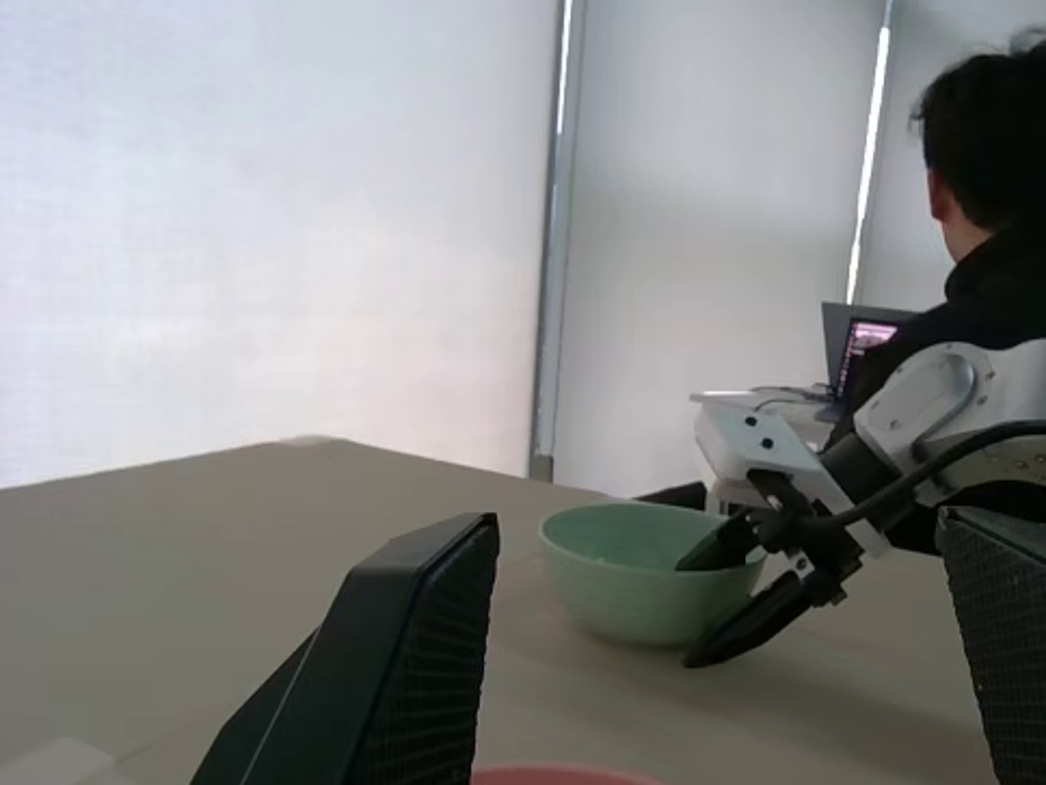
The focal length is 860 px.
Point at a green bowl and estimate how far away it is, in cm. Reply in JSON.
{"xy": [601, 578], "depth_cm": 44.7}
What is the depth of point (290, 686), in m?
0.067
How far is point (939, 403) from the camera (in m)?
0.365
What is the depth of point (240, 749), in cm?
6.3
